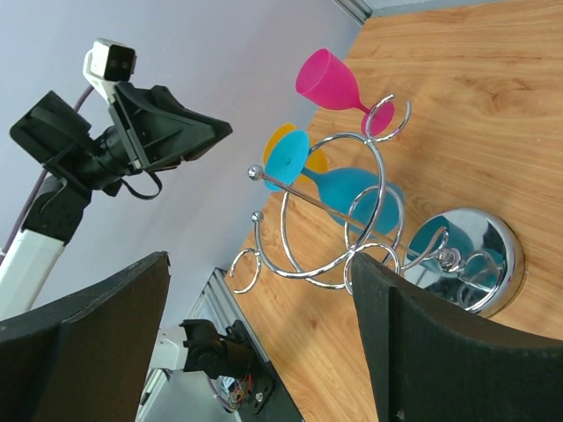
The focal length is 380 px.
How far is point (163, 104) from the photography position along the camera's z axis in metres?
0.45

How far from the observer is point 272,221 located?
0.86 metres

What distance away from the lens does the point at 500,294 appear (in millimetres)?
411

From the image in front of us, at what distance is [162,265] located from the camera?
0.457ft

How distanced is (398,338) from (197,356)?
1.996 feet

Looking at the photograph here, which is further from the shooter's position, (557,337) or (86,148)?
(86,148)

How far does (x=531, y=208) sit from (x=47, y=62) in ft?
2.66

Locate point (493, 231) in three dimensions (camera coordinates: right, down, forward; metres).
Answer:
(0.245, 0.024, 0.438)

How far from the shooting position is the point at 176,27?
75.5 cm

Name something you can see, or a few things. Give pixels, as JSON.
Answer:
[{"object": "pink glass", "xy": [336, 82]}, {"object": "rack", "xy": [346, 221]}]

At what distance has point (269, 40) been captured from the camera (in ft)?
2.76

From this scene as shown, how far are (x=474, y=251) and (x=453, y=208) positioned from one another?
8.2 cm

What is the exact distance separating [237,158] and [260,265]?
264 millimetres

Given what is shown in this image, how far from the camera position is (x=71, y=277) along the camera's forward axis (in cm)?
84.7

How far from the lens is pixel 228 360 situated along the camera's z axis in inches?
26.52

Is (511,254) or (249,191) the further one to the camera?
(249,191)

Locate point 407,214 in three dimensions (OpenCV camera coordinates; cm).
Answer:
(18.9, 0.5, 57.1)
